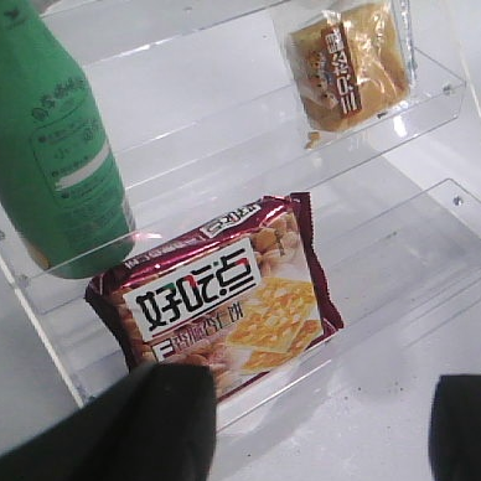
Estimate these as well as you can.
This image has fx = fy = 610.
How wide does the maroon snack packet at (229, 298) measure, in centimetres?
13.5
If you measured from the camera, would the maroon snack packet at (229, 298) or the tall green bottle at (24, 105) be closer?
tall green bottle
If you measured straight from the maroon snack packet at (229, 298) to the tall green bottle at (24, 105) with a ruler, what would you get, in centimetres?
15.3
